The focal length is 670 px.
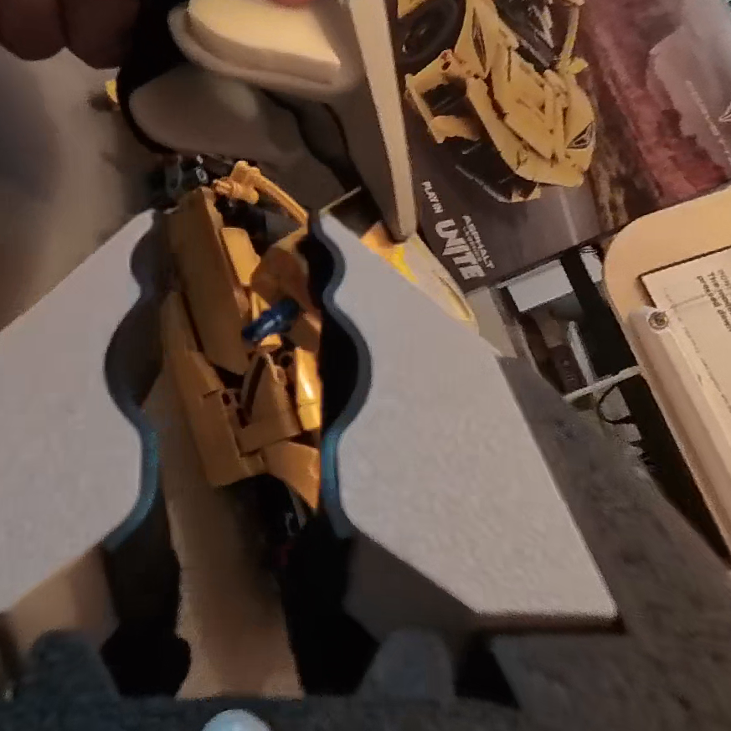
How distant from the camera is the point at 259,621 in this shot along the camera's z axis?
23.7 cm

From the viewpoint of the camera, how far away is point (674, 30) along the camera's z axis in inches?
20.36

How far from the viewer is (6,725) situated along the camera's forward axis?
51 mm

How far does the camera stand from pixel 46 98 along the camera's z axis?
0.738 ft

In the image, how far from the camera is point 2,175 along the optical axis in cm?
19.5

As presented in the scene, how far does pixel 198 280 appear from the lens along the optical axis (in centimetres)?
23.8
